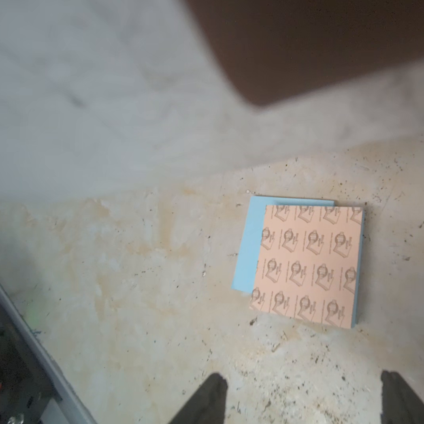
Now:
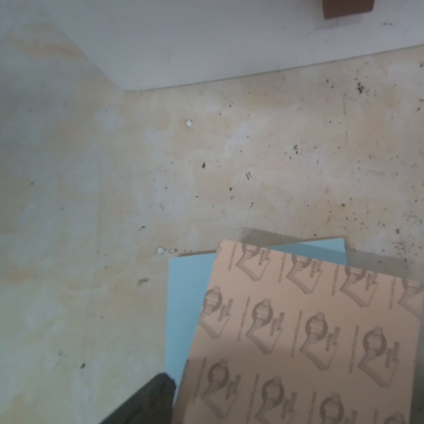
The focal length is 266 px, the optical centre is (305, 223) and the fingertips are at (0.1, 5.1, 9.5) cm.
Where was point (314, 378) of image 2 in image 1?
[313, 259]
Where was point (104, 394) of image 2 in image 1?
[215, 251]
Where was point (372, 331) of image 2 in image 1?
[338, 234]
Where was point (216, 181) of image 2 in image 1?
[280, 161]
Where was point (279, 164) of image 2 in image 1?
[314, 154]
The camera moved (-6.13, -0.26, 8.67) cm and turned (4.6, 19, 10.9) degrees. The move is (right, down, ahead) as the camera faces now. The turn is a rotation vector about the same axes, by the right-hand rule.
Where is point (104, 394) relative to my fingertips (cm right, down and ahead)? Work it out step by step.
In image 1: (215, 251)
Lens distortion: small, but non-square pixels can throw off triangulation
Estimated depth ~ 10.7 cm
Right of the camera ~ -8.1 cm
Down from the camera ~ 6.4 cm
From the fingertips = (right, down, depth) - fingertips = (-8.1, 6.4, 10.7) - (0.1, 5.1, 9.5) = (-8.2, 1.3, 1.2) cm
Would closing now pinch that exact spot? no
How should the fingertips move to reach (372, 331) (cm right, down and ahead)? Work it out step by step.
In image 1: (338, 234)
Lens distortion: small
Without the rotation = (338, 234) rotated by (-4.6, -19, -10.9) degrees = (253, 258)
Disparity in x = 253 - 372 = -119 px
Pixels from centre = 253 - 305 = -52 px
Depth = (focal length * move right - pixels from centre * move ahead) / disparity = (266 * (-6.13) - (-52) * 8.67) / (-119) = (-1630.58 - (-450.84)) / (-119) = -1179.74 / (-119) = 9.9 cm
Right of the camera ~ 2.5 cm
Down from the camera ~ 3.8 cm
From the fingertips = (right, down, depth) - fingertips = (2.5, 3.8, 9.9) - (0.1, 5.1, 9.5) = (2.4, -1.3, 0.4) cm
Would closing now pinch that exact spot? maybe
